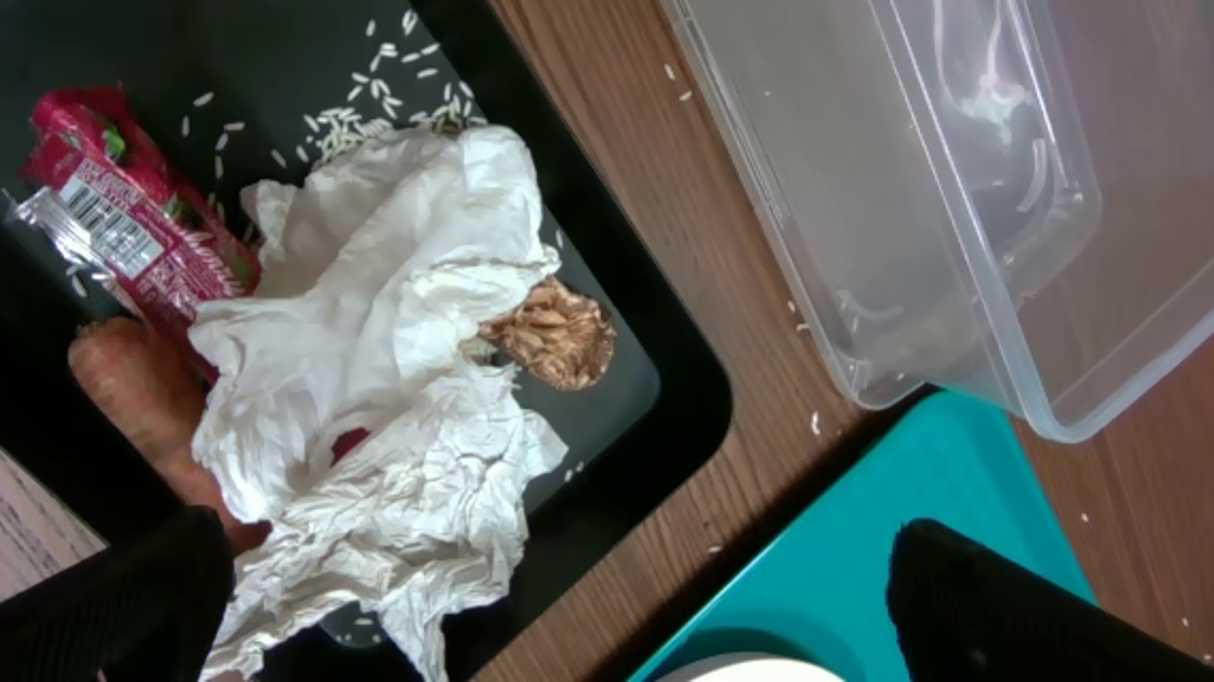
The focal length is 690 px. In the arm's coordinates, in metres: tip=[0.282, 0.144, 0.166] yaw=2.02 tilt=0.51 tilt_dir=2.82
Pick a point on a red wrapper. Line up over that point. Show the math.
Red wrapper: at (179, 265)
Where the gripper would land: (403, 363)
Error right in the image ~ -0.063 m
Error up in the image ~ 0.034 m
Image right, in the arm's axes = (cos(yaw), sin(yaw)) = (cos(2.02), sin(2.02)) = (-0.434, 0.901)
Image up, in the arm's axes = (-sin(yaw), cos(yaw)) = (-0.901, -0.434)
Move = error right * image right + error up * image up = -0.063 * (-0.434, 0.901) + 0.034 * (-0.901, -0.434) = (-0.003, -0.072) m
Goal = tip + move = (0.282, 0.144) + (-0.003, -0.072) = (0.279, 0.072) m
Length of the move = sqrt((-0.003)**2 + (-0.072)**2) = 0.072 m
Already lined up (within 0.02 m)? 0.072 >= 0.02, so no
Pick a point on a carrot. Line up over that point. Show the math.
Carrot: at (126, 363)
Where the gripper would land: (403, 363)
Error right in the image ~ -0.081 m
Error up in the image ~ 0.003 m
Image right, in the arm's axes = (cos(yaw), sin(yaw)) = (cos(2.02), sin(2.02)) = (-0.434, 0.901)
Image up, in the arm's axes = (-sin(yaw), cos(yaw)) = (-0.901, -0.434)
Move = error right * image right + error up * image up = -0.081 * (-0.434, 0.901) + 0.003 * (-0.901, -0.434) = (0.032, -0.074) m
Goal = tip + move = (0.282, 0.144) + (0.032, -0.074) = (0.314, 0.070) m
Length of the move = sqrt(0.032**2 + (-0.074)**2) = 0.081 m
Already lined up (within 0.02 m)? 0.081 >= 0.02, so no
